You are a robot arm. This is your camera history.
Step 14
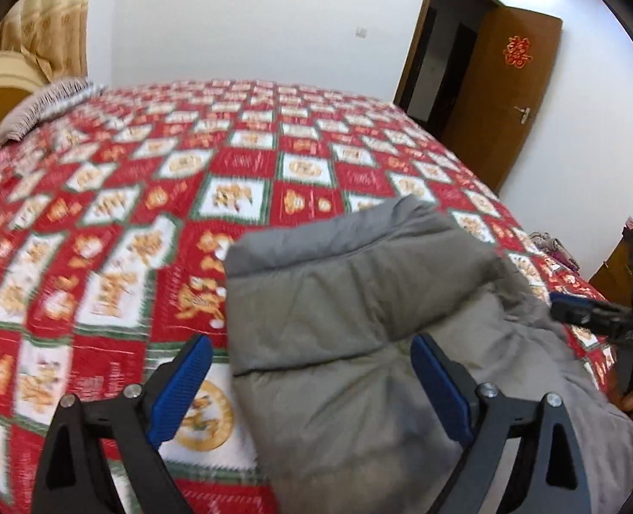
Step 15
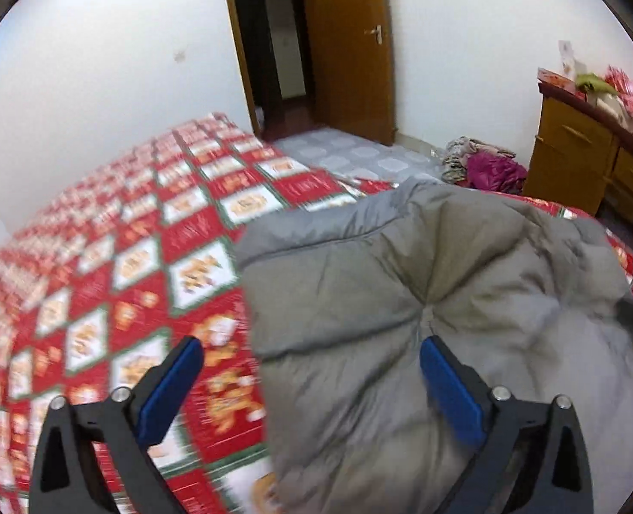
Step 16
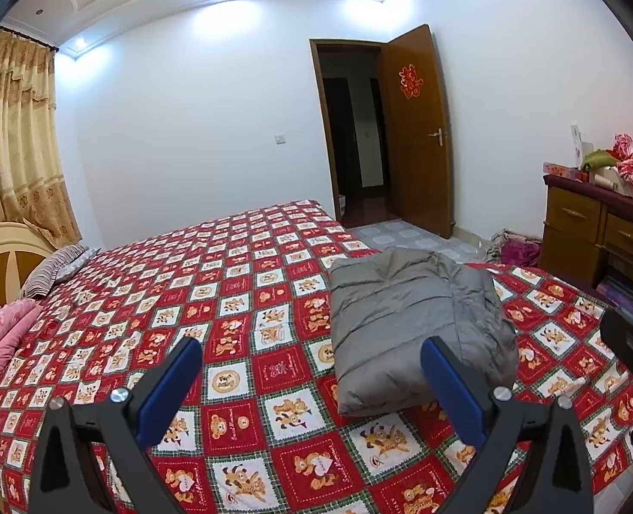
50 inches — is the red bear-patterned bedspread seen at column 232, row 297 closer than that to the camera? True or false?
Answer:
True.
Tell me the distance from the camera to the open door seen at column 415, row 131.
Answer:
The open door seen at column 415, row 131 lies at roughly 87.1 inches from the camera.
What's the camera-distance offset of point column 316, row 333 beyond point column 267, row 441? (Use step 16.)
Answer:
How much farther point column 316, row 333 is than point column 267, row 441 from the camera: 7.5 inches.
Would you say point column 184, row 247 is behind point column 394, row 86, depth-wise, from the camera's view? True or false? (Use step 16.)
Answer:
False.
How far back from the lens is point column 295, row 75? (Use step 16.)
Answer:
The distance from the camera to point column 295, row 75 is 80.3 inches.
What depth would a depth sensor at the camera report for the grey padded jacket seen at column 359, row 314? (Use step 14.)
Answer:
By my estimate, the grey padded jacket seen at column 359, row 314 is 5.6 inches from the camera.
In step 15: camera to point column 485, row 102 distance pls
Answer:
The z-distance from the camera to point column 485, row 102 is 46.2 inches.
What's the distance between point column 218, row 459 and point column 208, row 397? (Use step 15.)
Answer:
A string stretched from point column 218, row 459 to point column 208, row 397 would measure 1.8 inches.
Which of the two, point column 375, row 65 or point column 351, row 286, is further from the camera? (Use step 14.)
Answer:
Checking point column 375, row 65 against point column 351, row 286, the farther from the camera turns out to be point column 375, row 65.
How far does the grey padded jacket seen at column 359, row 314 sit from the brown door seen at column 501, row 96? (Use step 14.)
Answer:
As the crow flies, the brown door seen at column 501, row 96 to the grey padded jacket seen at column 359, row 314 is 99.8 inches.
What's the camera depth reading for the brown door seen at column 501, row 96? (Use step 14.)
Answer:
The camera is separated from the brown door seen at column 501, row 96 by 60.2 inches.
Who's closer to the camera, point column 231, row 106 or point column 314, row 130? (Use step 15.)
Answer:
Between point column 231, row 106 and point column 314, row 130, the one that comes first in depth is point column 231, row 106.
